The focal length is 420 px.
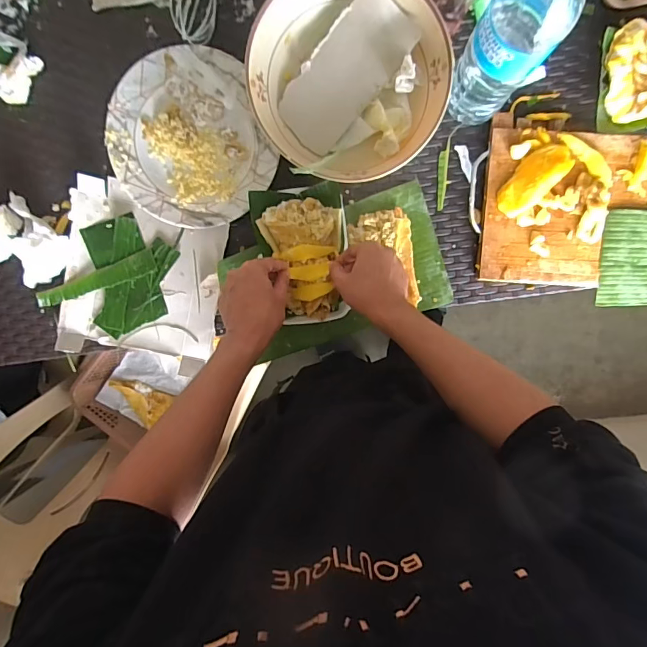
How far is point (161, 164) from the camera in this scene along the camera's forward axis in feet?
1.916

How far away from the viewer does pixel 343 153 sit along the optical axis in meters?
0.554

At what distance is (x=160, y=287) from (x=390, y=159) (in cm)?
35.8

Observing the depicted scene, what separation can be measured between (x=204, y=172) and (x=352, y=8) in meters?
0.269

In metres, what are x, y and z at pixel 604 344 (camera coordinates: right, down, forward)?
(0.891, 0.067, 1.305)

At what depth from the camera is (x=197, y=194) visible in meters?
0.583

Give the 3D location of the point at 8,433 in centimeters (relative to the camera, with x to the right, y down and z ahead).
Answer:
(-56.4, 19.9, 76.5)

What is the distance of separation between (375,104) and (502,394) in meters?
0.394

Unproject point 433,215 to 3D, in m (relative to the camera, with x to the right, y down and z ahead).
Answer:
(0.154, -0.150, 0.592)

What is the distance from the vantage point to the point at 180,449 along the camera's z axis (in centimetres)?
37.8

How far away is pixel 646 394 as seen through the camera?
1285 millimetres

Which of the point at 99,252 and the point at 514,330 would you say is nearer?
the point at 99,252

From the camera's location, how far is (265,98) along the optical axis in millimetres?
549

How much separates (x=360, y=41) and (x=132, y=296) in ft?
1.463

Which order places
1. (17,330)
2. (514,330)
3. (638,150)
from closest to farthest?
(638,150) → (17,330) → (514,330)

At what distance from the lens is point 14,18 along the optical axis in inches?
22.45

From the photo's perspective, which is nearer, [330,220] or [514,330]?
[330,220]

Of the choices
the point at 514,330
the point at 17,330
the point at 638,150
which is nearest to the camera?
the point at 638,150

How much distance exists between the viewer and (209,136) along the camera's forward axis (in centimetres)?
57.6

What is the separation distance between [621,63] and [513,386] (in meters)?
0.454

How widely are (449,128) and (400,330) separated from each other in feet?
1.042

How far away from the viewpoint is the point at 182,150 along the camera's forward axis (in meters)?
0.573
